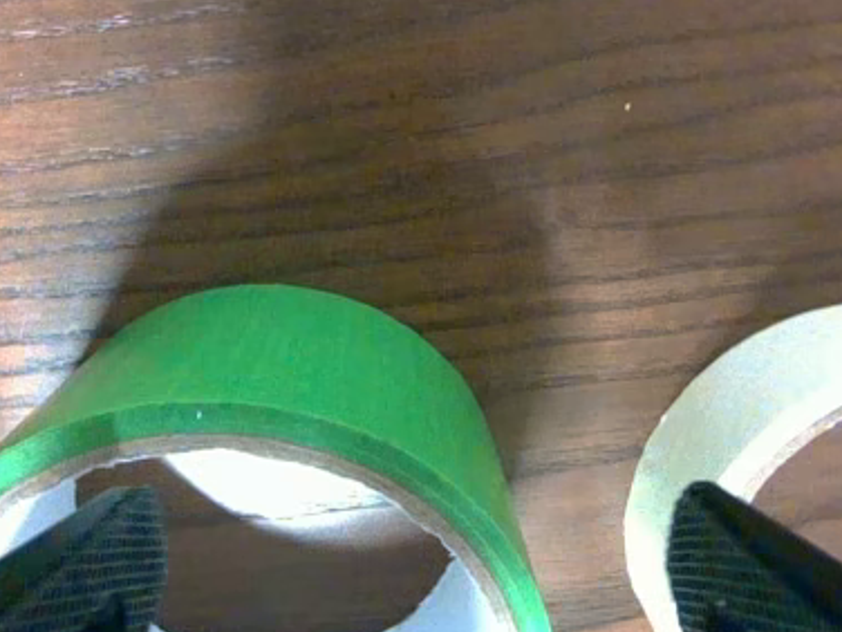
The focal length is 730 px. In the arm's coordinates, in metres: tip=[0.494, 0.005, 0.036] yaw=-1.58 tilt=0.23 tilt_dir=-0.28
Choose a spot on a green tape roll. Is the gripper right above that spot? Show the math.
Green tape roll: pixel (272, 373)
Going straight down, the gripper lands at: (410, 539)
Gap right in the picture ≈ -0.018 m
Gap up in the picture ≈ 0.021 m
Picture right, in the arm's axes = (cos(yaw), sin(yaw)) = (cos(-1.58), sin(-1.58)) = (-0.009, -1.000)
Picture up, in the arm's axes = (-sin(yaw), cos(yaw)) = (1.000, -0.009)
Move = gap right × picture right + gap up × picture up = -0.018 × (-0.009, -1.000) + 0.021 × (1.000, -0.009) = (0.021, 0.018) m
Goal = tip + move = (0.494, 0.005) + (0.021, 0.018) = (0.515, 0.023) m
Distance to move = √(0.021² + 0.018²) = 0.028 m
Lined up (within 0.02 m)? 0.028 ≥ 0.02, so no
